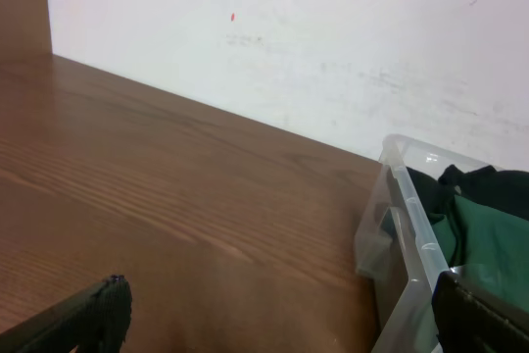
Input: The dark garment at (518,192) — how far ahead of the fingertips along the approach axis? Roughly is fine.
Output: I'd say 8 inches.
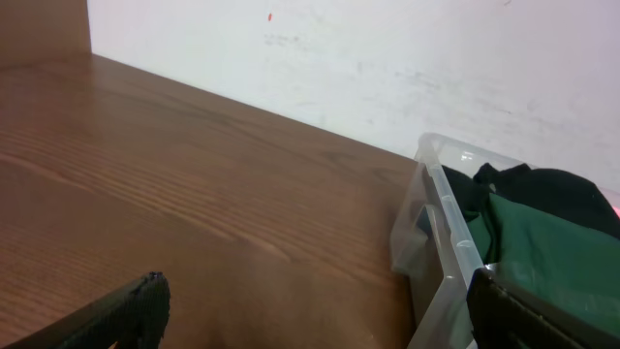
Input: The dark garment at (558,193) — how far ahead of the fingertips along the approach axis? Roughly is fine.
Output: I'd say 7 inches.
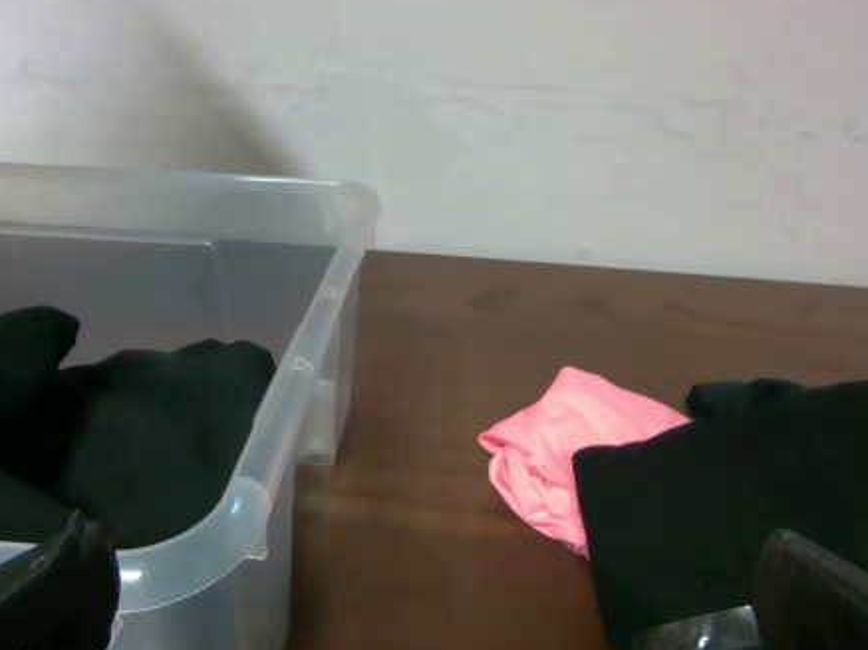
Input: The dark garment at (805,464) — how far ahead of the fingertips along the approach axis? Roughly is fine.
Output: I'd say 5 inches.
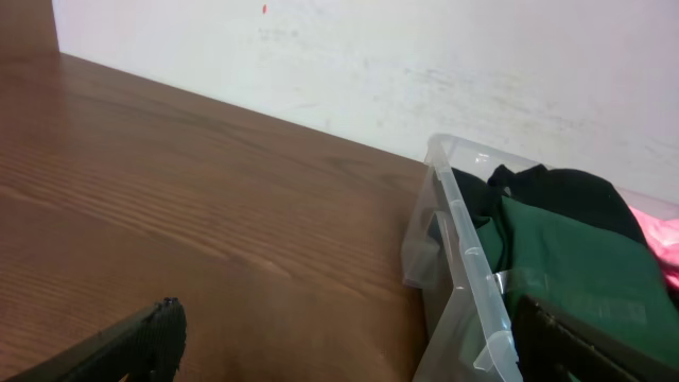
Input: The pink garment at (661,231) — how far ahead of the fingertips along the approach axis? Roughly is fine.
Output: I'd say 9 inches.
